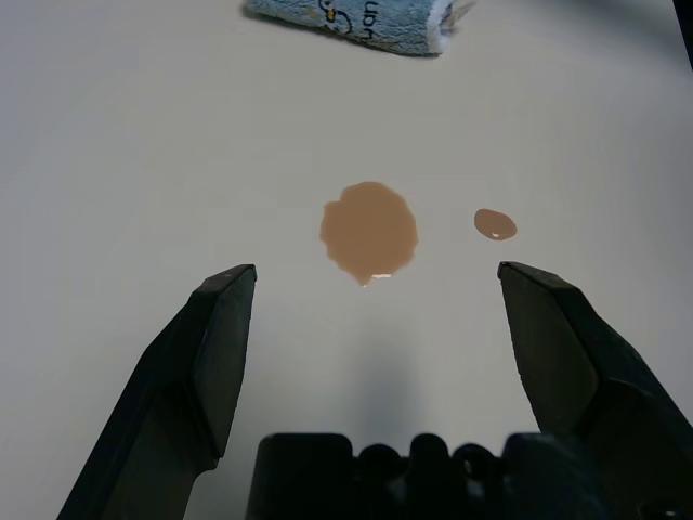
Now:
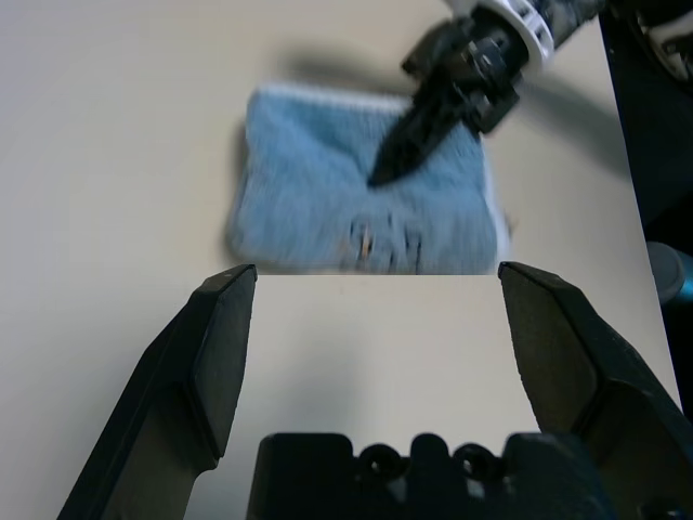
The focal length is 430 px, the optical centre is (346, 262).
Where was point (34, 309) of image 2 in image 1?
[75, 330]
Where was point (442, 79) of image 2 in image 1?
moved
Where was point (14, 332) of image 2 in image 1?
[58, 352]
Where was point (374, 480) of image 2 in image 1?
on the gripper
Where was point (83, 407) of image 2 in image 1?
hidden
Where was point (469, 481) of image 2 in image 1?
on the gripper
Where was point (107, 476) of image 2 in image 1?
on the gripper
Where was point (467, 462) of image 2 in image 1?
on the gripper
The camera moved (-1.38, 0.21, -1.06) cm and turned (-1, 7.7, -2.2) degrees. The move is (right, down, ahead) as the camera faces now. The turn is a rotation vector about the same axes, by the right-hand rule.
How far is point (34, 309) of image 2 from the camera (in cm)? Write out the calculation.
Match in image 1: (75, 330)
Lens distortion: small
Without the rotation = (75, 330) rotated by (1, -7.7, 2.2) degrees = (-16, 316)
Shift in x = -16 − 34 = -50 px
Pixels from centre = -16 − 346 = -362 px
Depth = (focal length × move right − pixels from centre × move ahead) / shift = (430 × (-1.38) − (-362) × (-1.06)) / (-50) = (-593.4 − 383.72) / (-50) = -977.12 / (-50) = 19.5 cm
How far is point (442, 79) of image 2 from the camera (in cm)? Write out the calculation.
Match in image 1: it moved, so can't triangulate
Depth ≈ 24.3 cm
